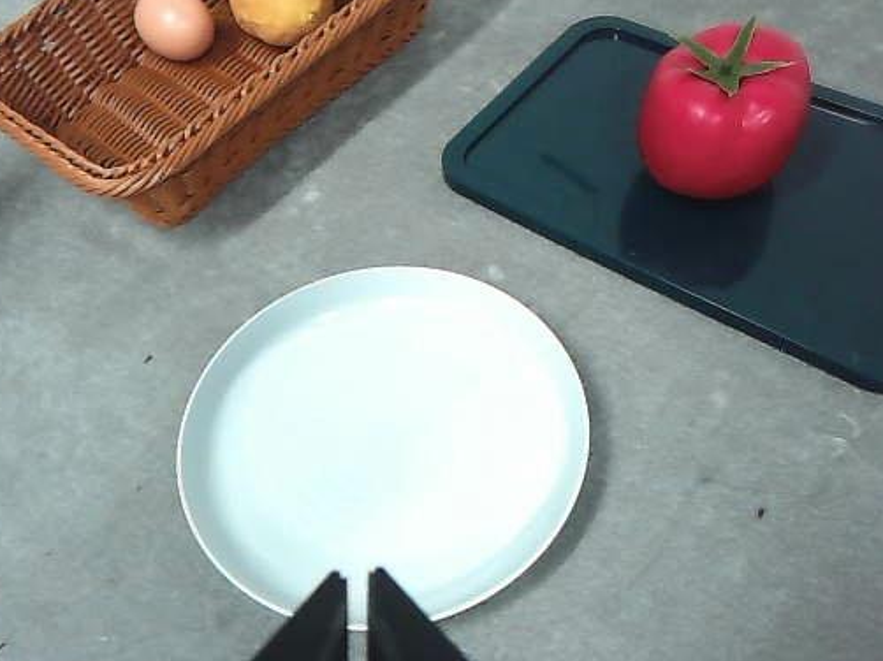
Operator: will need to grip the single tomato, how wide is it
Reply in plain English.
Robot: Somewhere near 7.2cm.
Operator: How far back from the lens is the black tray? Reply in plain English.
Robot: About 44.0cm.
